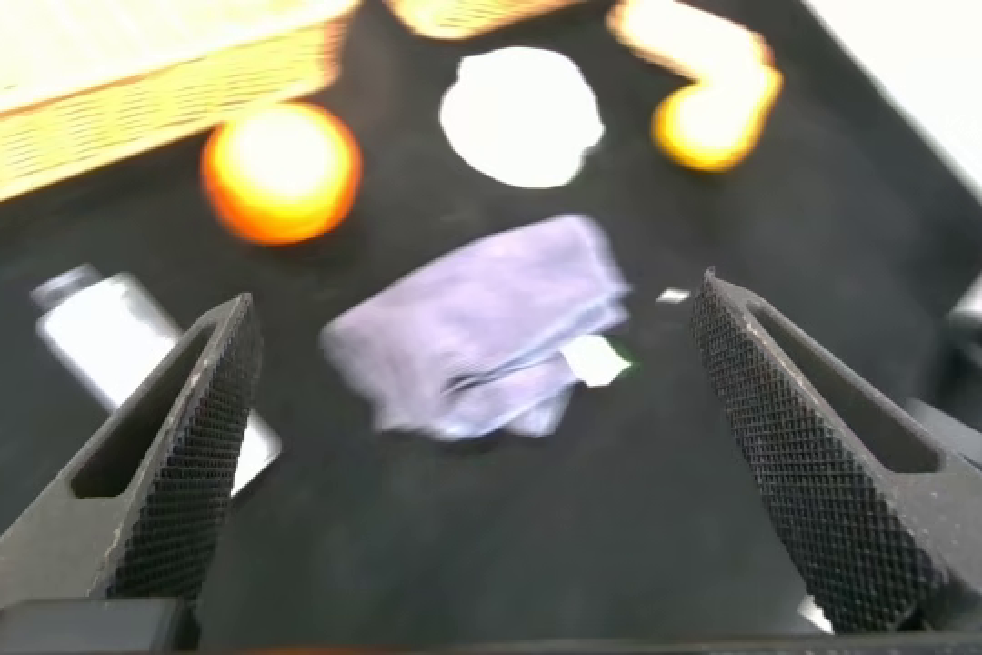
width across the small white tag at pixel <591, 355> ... 0.033 m.
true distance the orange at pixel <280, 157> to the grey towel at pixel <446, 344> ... 0.128 m.
